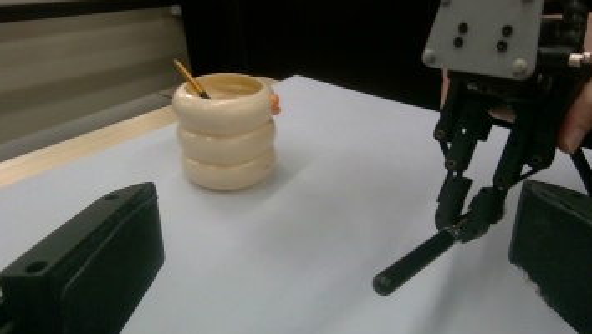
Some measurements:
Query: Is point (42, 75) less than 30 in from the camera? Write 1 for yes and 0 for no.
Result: 0
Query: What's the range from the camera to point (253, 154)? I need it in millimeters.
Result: The z-distance from the camera to point (253, 154) is 364 mm.
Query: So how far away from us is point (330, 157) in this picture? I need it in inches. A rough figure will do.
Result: Seen from the camera, point (330, 157) lies at a depth of 18 in.
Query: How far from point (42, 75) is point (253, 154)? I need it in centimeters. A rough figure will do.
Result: As the crow flies, point (253, 154) to point (42, 75) is 138 cm.
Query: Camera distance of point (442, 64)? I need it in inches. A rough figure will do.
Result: From the viewpoint of this photo, point (442, 64) is 7 in away.
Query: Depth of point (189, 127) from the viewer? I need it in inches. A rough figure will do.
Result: Point (189, 127) has a depth from the camera of 14 in.
